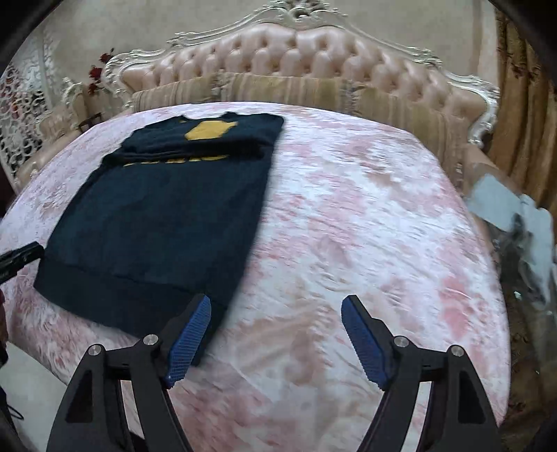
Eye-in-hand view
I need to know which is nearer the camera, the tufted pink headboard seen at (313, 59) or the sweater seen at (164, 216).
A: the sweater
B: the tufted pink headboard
A
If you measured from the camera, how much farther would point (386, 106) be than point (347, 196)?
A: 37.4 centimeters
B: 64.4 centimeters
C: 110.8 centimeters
A
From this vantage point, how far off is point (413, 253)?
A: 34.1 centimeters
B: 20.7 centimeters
B
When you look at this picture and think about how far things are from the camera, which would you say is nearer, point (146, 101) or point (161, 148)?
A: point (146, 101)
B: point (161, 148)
B
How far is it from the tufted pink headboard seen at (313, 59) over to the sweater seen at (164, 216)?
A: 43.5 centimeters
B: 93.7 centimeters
B
